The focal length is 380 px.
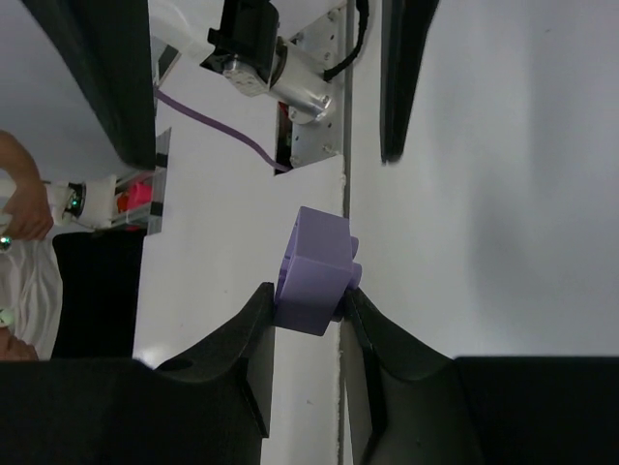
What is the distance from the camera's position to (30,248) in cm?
99.9

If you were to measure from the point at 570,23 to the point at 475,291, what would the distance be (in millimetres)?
224

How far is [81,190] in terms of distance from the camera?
1013 mm

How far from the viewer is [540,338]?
0.922 feet

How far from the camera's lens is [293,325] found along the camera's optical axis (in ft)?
0.431

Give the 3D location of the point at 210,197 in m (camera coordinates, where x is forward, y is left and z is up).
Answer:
(0.673, 0.188, 0.071)

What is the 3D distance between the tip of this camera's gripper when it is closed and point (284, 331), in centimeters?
34.7

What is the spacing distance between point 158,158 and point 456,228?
0.722 metres

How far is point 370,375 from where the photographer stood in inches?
2.82

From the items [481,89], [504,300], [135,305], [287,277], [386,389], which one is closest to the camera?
[386,389]

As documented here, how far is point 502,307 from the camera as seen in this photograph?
303 millimetres

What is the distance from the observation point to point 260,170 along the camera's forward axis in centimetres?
56.7

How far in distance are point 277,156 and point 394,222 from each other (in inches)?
8.94

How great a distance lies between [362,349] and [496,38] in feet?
1.168

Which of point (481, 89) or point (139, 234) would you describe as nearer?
point (481, 89)

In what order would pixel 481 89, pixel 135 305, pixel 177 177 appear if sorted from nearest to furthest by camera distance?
1. pixel 481 89
2. pixel 177 177
3. pixel 135 305

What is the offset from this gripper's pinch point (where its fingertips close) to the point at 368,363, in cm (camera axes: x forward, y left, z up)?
(-7.2, -1.3, -0.4)

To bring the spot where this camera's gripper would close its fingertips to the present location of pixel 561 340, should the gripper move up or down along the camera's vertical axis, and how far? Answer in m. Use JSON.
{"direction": "down", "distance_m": 0.053}

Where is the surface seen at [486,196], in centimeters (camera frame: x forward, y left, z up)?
(32.5, -14.5, 3.5)

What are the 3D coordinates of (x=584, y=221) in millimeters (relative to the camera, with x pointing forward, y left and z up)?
(271, -193, 11)

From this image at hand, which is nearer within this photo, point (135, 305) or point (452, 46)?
point (452, 46)

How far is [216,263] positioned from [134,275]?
49.6 centimetres

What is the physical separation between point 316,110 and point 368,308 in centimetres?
40.2

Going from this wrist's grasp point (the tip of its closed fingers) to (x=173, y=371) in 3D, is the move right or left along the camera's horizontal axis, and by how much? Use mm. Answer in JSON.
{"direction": "left", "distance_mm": 23}

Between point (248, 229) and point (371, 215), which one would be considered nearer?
point (371, 215)

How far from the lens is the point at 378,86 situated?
42.9cm

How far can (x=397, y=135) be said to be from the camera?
11.8 centimetres
